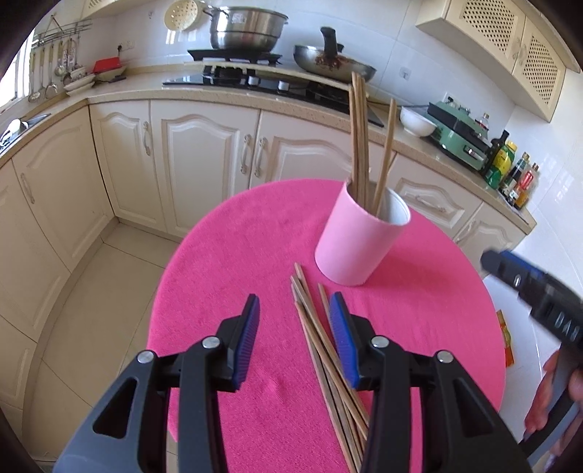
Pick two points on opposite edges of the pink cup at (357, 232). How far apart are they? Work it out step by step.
Actual size ≈ 7.3 cm
Opposite edges: (328, 220), (390, 247)
Apparent size = √((390 - 328)² + (247 - 220)²) = 68 px
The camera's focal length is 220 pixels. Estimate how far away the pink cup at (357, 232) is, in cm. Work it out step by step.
Depth = focal length · actual size / apparent size = 220 · 7.3 / 68 = 23.6 cm
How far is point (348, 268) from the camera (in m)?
0.25
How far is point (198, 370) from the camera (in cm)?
6.2
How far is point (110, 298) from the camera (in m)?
0.76
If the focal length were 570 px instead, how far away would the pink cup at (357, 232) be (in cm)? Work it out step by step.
Depth = focal length · actual size / apparent size = 570 · 7.3 / 68 = 61.2 cm
